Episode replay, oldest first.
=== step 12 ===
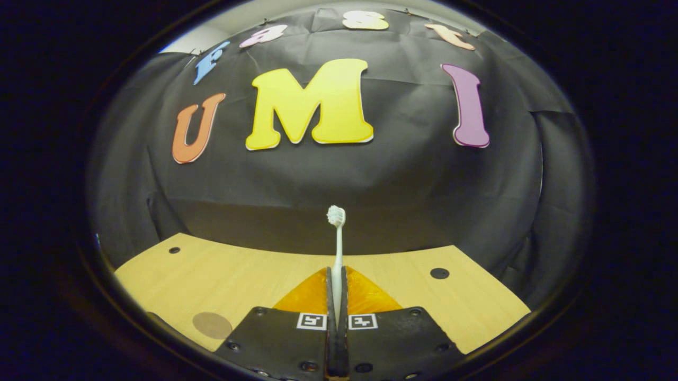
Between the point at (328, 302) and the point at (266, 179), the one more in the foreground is the point at (328, 302).
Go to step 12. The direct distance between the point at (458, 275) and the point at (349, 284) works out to 16.2 in.
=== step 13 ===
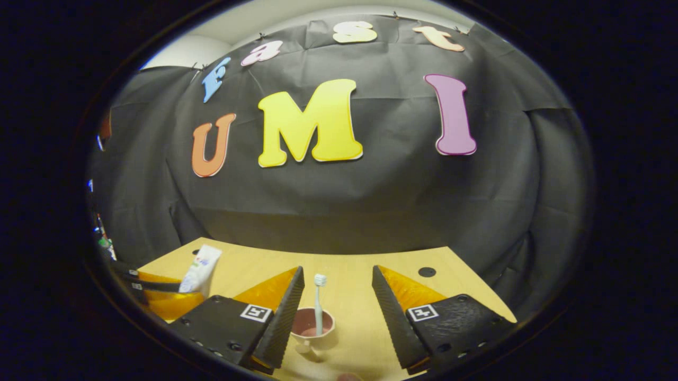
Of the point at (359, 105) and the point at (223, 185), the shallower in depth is the point at (359, 105).
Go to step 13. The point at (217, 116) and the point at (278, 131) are 15.8 in apart.
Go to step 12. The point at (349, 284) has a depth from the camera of 4.2 in.
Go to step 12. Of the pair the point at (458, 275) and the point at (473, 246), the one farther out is the point at (473, 246).
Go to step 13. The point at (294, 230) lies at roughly 22.0 in from the camera.
